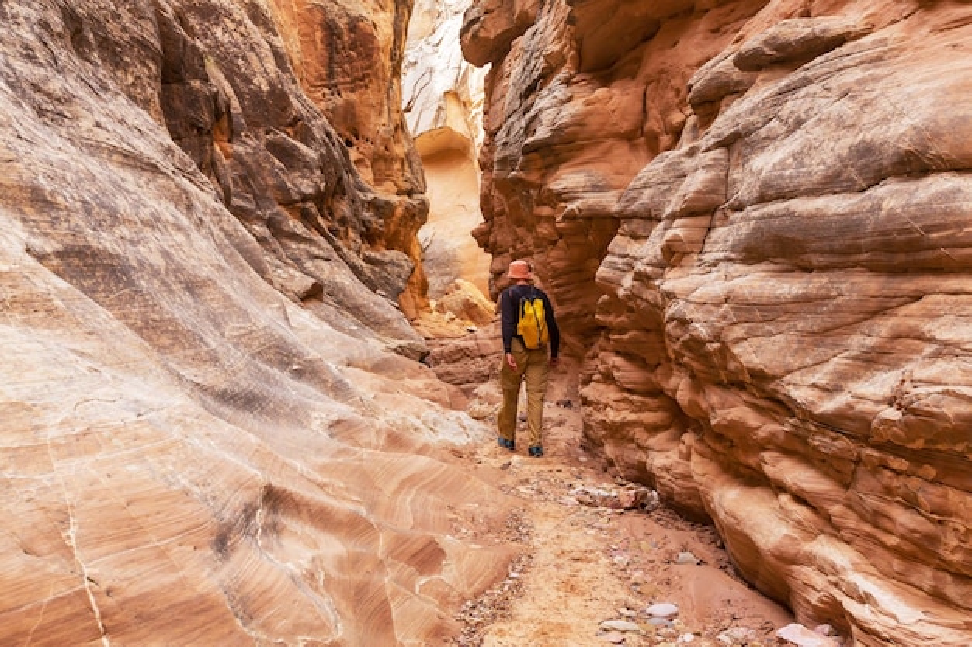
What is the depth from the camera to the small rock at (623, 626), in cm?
367.6
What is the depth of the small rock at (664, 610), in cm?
388.6
